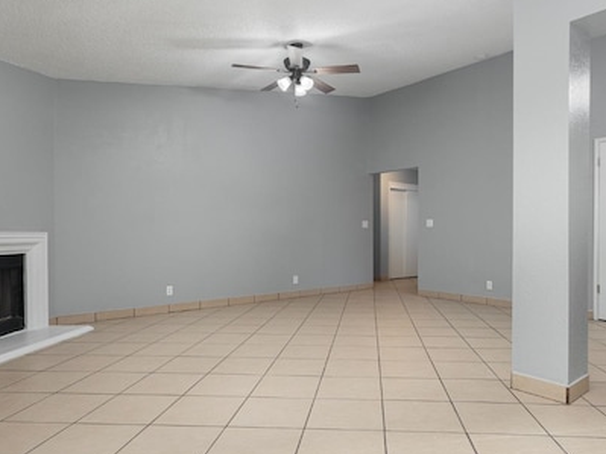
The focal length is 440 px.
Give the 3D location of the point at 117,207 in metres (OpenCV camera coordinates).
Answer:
(-2.33, -0.24, 5.91)

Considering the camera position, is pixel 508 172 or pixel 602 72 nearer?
pixel 602 72

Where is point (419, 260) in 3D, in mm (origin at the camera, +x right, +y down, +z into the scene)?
(1948, 554, 7026)

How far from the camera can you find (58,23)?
4.26 meters

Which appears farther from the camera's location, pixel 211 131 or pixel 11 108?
pixel 211 131

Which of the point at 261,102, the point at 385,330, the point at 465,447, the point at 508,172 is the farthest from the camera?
the point at 261,102

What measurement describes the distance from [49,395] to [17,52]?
11.8 ft

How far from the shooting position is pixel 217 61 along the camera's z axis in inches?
209

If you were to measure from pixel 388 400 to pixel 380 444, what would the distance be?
59cm

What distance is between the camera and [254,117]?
6696 millimetres

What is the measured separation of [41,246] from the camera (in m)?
5.30

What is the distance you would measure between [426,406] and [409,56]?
427 cm

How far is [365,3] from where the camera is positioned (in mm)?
3933

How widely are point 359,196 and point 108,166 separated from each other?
12.5 ft

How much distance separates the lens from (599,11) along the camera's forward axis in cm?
242

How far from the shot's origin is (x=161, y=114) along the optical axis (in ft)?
20.2

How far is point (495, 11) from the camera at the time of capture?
4053 millimetres

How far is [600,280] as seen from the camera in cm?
472

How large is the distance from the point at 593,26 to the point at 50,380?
4.48 metres

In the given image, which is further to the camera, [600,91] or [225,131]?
[225,131]

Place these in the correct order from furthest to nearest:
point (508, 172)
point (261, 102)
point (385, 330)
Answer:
point (261, 102) → point (508, 172) → point (385, 330)

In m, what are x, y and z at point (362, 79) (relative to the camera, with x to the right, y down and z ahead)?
(0.88, -2.10, 6.28)

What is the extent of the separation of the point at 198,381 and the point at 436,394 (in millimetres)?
1697
